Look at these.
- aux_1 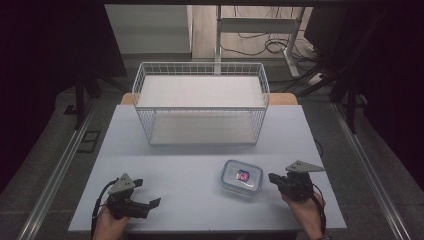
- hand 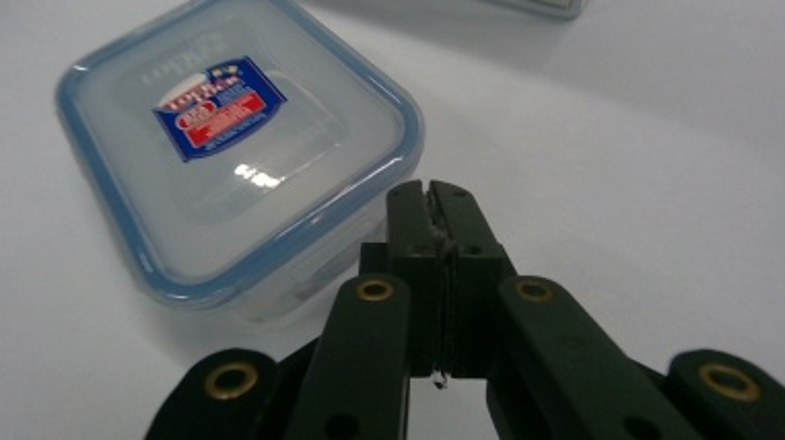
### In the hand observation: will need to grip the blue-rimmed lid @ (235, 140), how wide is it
9.3 cm

